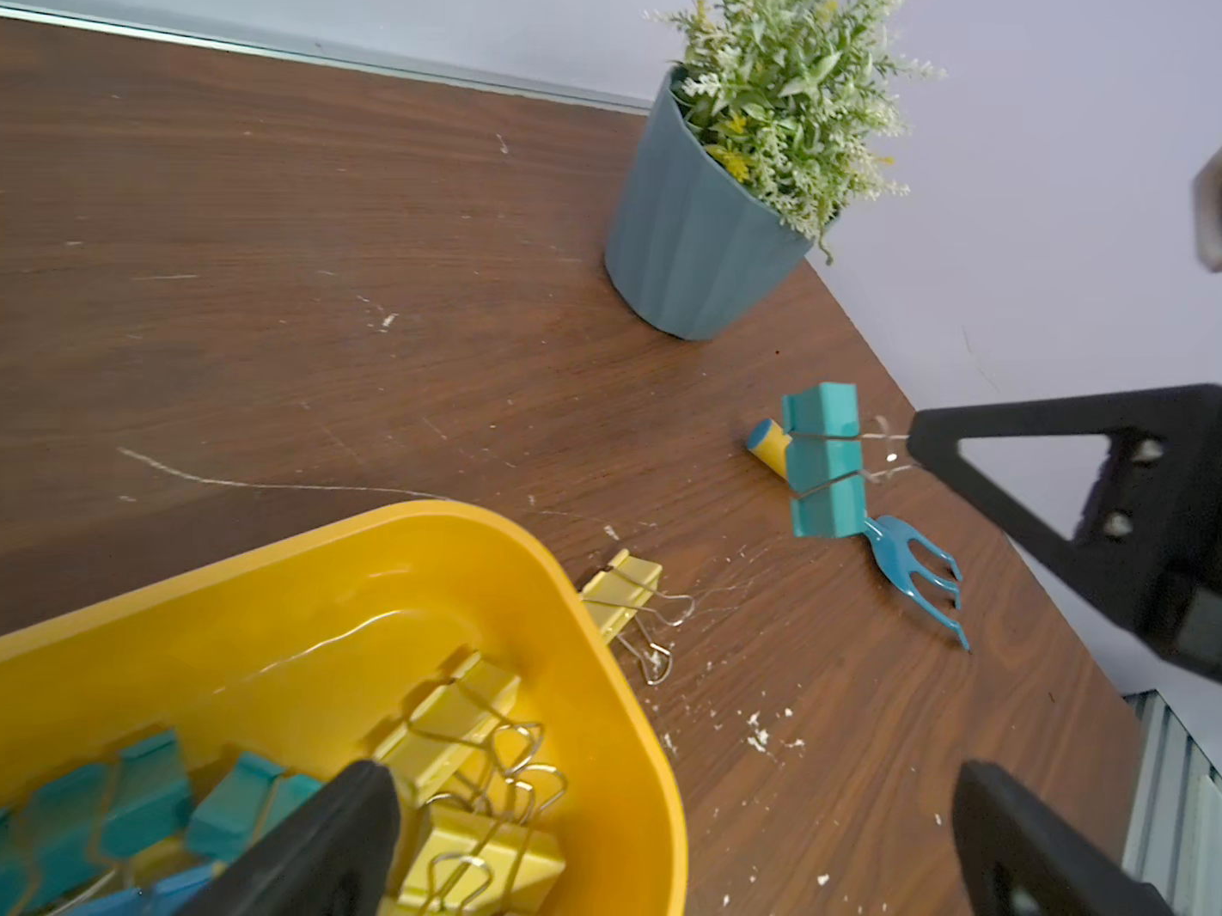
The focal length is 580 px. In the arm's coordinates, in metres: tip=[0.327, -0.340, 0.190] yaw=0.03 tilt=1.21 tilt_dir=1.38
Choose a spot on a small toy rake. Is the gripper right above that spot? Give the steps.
Small toy rake: pixel (916, 569)
Going straight down, the gripper lands at: (444, 863)
Gap right in the picture: about 0.297 m
Gap up in the picture: about 0.179 m
Picture right, in the arm's axes = (cos(yaw), sin(yaw)) = (cos(0.03), sin(0.03)) = (1.000, 0.030)
Picture up, in the arm's axes = (-sin(yaw), cos(yaw)) = (-0.030, 1.000)
Move = gap right * picture right + gap up * picture up = 0.297 * (1.000, 0.030) + 0.179 * (-0.030, 1.000) = (0.292, 0.188) m
New position = tip + move = (0.327, -0.340) + (0.292, 0.188) = (0.619, -0.152) m
Length of the move = sqrt(0.292^2 + 0.188^2) = 0.347 m
Lined up (within 0.02 m)? 0.347 >= 0.02, so no
